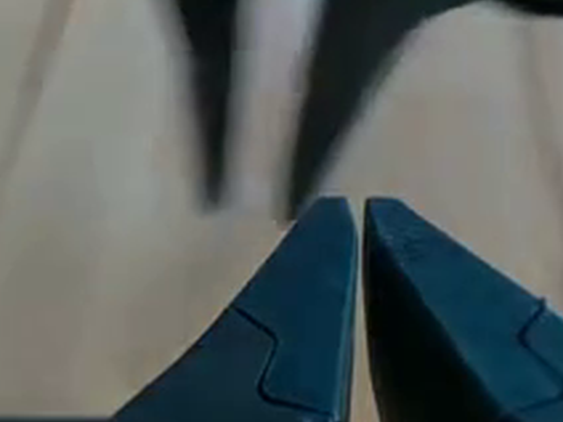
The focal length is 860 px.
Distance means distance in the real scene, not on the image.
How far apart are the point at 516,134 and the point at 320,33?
0.393 feet

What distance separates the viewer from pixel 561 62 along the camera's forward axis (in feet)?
1.131

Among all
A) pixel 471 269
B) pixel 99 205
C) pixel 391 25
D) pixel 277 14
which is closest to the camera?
pixel 471 269

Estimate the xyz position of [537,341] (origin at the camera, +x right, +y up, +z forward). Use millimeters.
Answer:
(20, -10, 71)

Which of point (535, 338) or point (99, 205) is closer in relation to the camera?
point (535, 338)

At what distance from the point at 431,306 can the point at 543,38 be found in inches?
11.89

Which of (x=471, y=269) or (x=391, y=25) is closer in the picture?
(x=471, y=269)

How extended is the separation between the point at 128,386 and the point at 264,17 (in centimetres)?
16.1

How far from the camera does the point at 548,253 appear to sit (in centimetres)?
28.9

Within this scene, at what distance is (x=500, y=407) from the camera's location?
0.063m

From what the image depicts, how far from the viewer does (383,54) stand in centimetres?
21.4

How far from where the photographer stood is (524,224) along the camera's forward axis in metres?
0.294

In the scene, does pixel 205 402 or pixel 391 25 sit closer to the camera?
pixel 205 402

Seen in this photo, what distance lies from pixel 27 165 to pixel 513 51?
19.3cm

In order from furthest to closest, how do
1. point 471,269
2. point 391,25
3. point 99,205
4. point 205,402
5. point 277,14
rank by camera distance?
point 277,14, point 99,205, point 391,25, point 471,269, point 205,402

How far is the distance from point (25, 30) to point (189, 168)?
3.52 inches

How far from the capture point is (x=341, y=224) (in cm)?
9.6

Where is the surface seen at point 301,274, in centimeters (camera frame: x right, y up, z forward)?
(0.2, -0.6, 8.3)

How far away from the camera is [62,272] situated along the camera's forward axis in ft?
0.866

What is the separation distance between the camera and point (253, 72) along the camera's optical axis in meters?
0.320

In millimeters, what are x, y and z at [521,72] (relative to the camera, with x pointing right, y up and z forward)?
(95, 55, 338)

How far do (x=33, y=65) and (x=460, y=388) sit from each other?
270mm

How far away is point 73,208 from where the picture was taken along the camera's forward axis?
277mm
